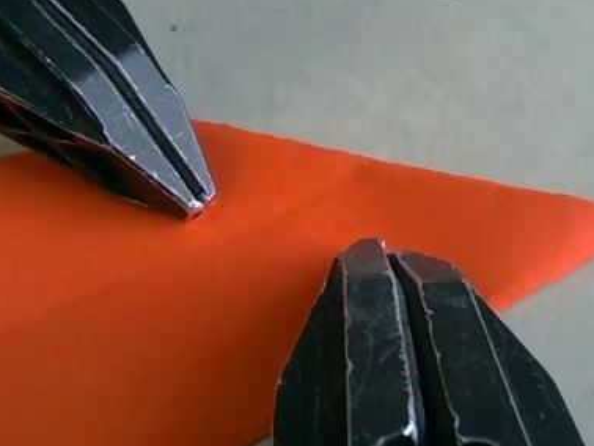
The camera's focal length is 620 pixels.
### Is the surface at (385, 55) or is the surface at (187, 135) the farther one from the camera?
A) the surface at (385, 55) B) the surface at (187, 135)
A)

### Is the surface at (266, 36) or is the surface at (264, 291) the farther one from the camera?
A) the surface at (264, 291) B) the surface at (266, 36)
B)

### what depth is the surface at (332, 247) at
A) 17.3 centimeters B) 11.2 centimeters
B)

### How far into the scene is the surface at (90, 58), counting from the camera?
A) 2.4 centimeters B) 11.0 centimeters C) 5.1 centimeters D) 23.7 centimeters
B)

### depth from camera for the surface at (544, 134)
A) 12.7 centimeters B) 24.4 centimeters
A)

